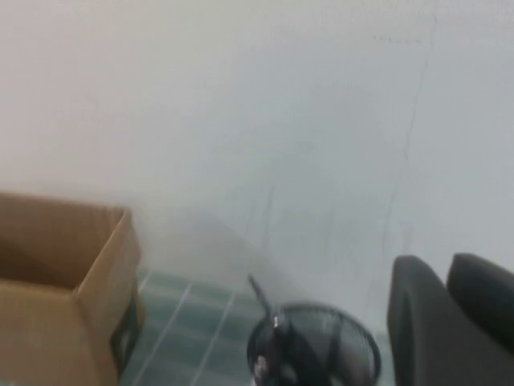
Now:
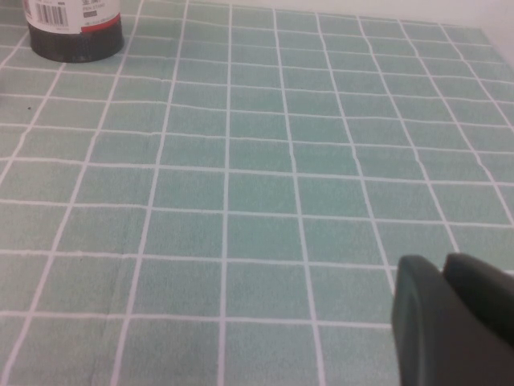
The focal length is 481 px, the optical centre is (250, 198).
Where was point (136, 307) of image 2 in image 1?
out of view
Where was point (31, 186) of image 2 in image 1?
out of view
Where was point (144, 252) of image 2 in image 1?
out of view
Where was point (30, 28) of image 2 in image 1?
out of view
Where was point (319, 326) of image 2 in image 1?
out of view
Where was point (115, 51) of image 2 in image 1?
out of view
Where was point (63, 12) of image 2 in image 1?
out of view
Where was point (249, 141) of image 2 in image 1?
out of view
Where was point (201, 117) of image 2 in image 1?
out of view
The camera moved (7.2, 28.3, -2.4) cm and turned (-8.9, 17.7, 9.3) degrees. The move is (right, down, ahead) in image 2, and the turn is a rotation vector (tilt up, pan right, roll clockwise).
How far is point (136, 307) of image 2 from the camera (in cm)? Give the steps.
Match in image 1: out of view, so can't triangulate
Estimated depth ≈ 23.9 cm
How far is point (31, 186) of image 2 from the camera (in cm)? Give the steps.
Match in image 1: out of view, so can't triangulate
Estimated depth ≈ 29.2 cm
